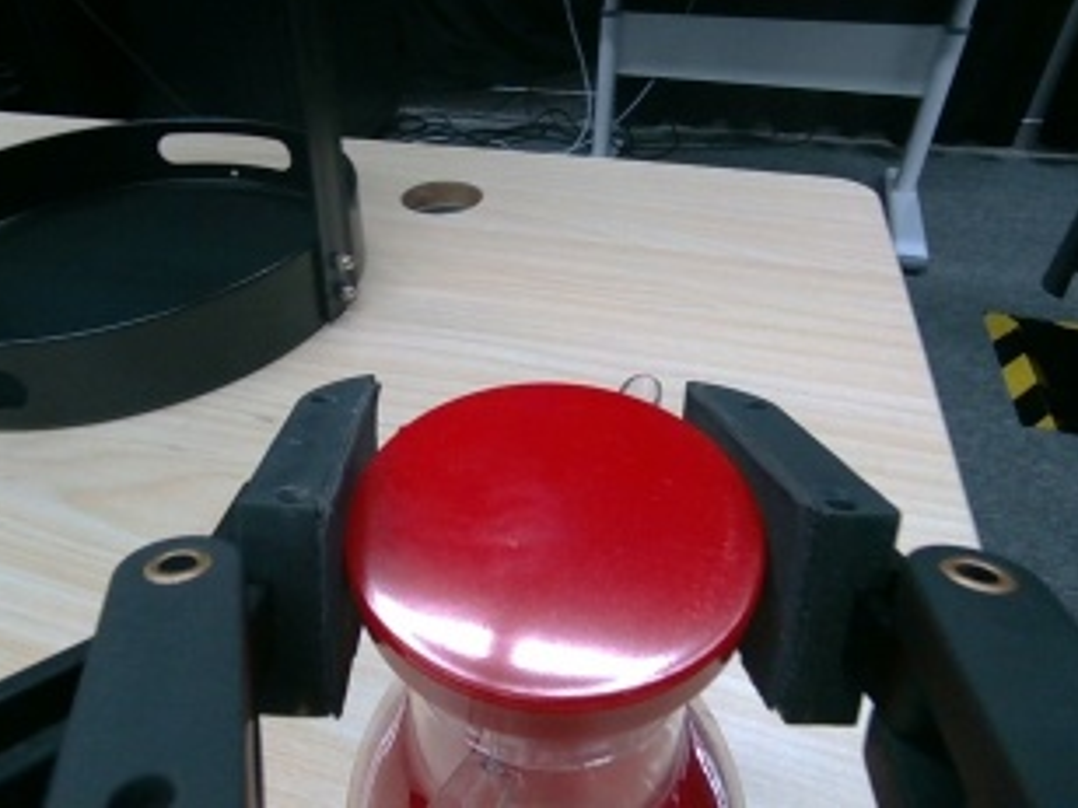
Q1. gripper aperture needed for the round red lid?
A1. around 1.5 in

